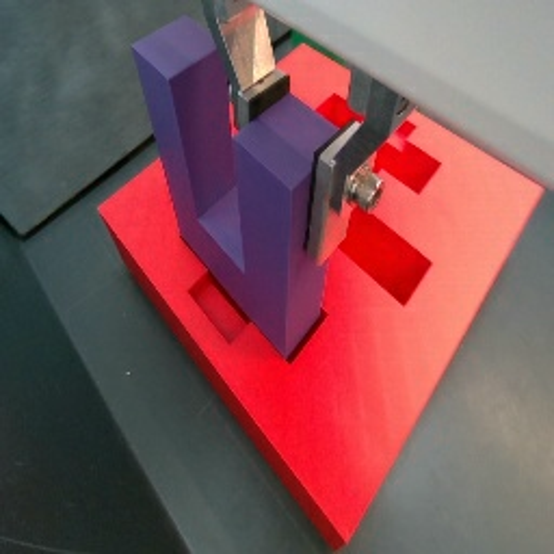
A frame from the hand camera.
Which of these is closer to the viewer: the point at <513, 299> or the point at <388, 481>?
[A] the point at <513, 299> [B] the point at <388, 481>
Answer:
[B] the point at <388, 481>
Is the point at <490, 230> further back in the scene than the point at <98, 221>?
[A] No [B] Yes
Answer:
[A] No
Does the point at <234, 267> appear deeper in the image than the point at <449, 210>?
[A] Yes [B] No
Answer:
[B] No
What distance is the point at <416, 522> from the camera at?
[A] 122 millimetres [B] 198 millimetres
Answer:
[B] 198 millimetres
